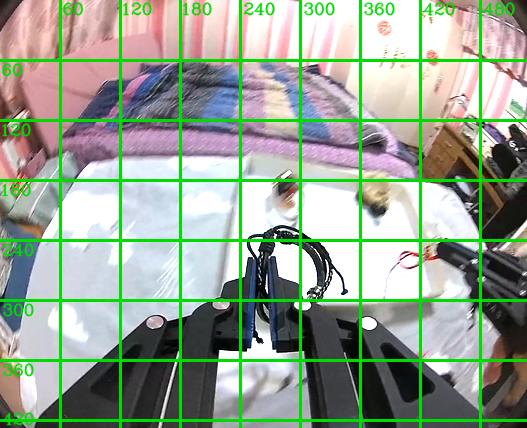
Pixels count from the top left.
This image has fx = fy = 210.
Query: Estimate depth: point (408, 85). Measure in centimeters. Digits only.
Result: 173.5
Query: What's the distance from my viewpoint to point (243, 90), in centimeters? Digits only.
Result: 126.0
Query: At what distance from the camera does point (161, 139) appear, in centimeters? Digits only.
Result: 88.8
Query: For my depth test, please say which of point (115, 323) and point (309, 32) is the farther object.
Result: point (309, 32)
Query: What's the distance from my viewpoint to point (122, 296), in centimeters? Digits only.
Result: 19.9
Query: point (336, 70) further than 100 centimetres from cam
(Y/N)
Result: Y
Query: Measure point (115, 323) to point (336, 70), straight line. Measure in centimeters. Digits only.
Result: 282.4
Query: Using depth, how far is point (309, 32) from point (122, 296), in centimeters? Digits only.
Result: 292.6
